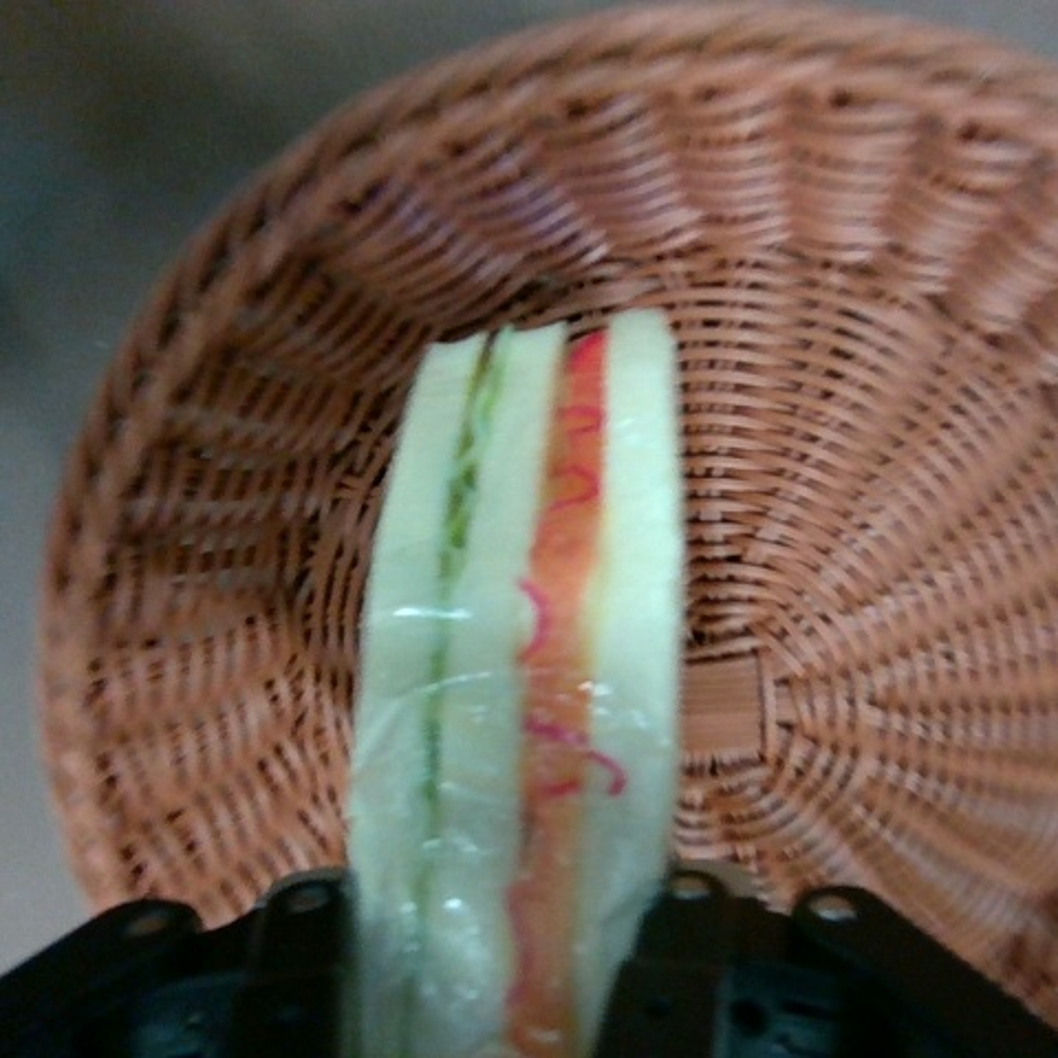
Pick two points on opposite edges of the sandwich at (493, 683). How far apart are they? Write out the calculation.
Real span ≈ 5.2 cm
Endpoints: (359, 680), (680, 688)
Apparent span = √((680 − 359)² + (688 − 680)²) = 321 px
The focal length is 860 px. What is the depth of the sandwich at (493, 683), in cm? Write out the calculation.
Distance = focal length × real span / apparent span = 860 × 5.2 / 321 = 13.9 cm
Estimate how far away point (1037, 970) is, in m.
0.220
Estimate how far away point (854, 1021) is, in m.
0.101
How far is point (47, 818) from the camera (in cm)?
25.1
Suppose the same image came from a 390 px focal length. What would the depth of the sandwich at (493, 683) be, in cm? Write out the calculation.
Distance = focal length × real span / apparent span = 390 × 5.2 / 321 = 6.3 cm
